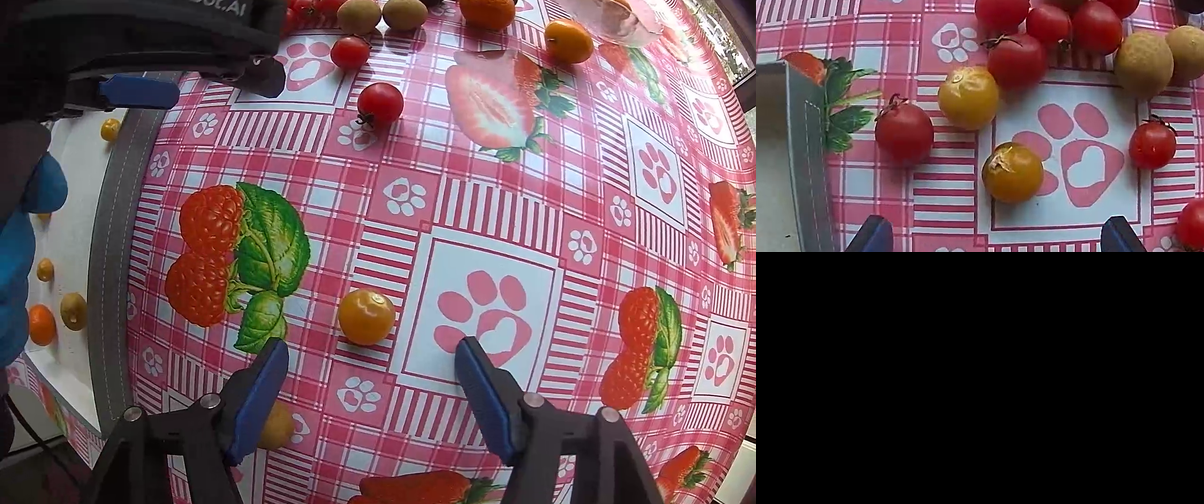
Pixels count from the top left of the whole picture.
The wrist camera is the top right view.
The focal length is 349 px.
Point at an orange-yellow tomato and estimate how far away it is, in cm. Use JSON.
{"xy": [1012, 172], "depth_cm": 12.2}
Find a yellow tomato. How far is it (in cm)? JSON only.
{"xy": [968, 97], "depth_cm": 12.4}
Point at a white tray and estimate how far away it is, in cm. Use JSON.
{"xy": [798, 105], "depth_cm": 10.9}
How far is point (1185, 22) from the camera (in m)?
0.161
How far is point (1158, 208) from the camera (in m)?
0.144
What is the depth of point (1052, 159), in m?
0.144
